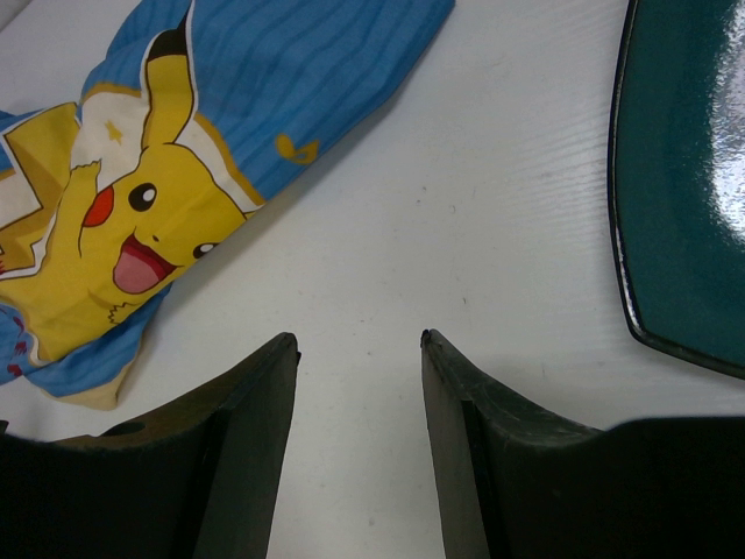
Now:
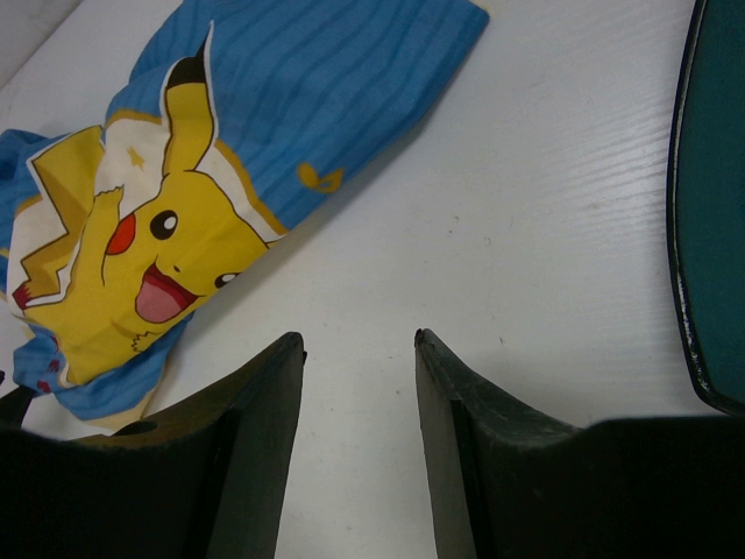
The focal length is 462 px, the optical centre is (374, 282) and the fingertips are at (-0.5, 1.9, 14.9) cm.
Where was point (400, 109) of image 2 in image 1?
[372, 84]
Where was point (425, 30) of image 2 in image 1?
[396, 12]
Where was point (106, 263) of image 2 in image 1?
[83, 235]
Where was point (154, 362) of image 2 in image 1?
[131, 336]
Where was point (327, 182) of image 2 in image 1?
[303, 153]
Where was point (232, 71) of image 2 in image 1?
[213, 44]
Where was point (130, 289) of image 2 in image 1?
[108, 260]
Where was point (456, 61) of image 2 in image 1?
[425, 41]
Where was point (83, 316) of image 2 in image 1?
[58, 288]
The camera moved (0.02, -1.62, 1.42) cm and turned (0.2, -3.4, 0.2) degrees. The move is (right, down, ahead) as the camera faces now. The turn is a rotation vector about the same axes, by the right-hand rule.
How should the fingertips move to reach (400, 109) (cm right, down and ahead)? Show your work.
In image 1: (372, 84)
Lens distortion: small
Without the rotation = (372, 84) rotated by (-0.2, 3.4, -0.2) degrees = (399, 86)
Parallax in y = 86 - 109 = -23 px
Pixels from centre = 86 - 282 = -196 px
Depth = (focal length × move down - pixels from centre × move ahead) / parallax = (462 × (-1.62) - (-196) × 1.42) / (-23) = (-748.44 - (-278.32)) / (-23) = -470.12 / (-23) = 20.4 cm
Right of the camera = (x - centre x) × depth / focal length = (400 - 374) × 20.4 / 462 = 1.1 cm
Down from the camera = (y - centre y) × depth / focal length = (109 - 282) × 20.4 / 462 = -7.6 cm
Offset = (right, down, depth) - fingertips = (1.1, -7.6, 20.4) - (-0.5, 1.9, 14.9) = (1.6, -9.5, 5.5) cm
Between the fingers? no
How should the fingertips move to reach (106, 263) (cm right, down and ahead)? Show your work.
In image 1: (83, 235)
Lens distortion: small
Without the rotation = (83, 235) rotated by (-0.2, 3.4, -0.2) degrees = (120, 239)
Parallax in y = 239 - 263 = -24 px
Pixels from centre = 239 - 282 = -43 px
Depth = (focal length × move down - pixels from centre × move ahead) / parallax = (462 × (-1.62) - (-43) × 1.42) / (-24) = (-748.44 - (-61.06)) / (-24) = -687.38 / (-24) = 28.6 cm
Right of the camera ≈ -16.8 cm
Down from the camera ≈ -1.2 cm
Offset = (right, down, depth) - fingertips = (-16.8, -1.2, 28.6) - (-0.5, 1.9, 14.9) = (-16.3, -3.1, 13.7) cm
Between the fingers? no
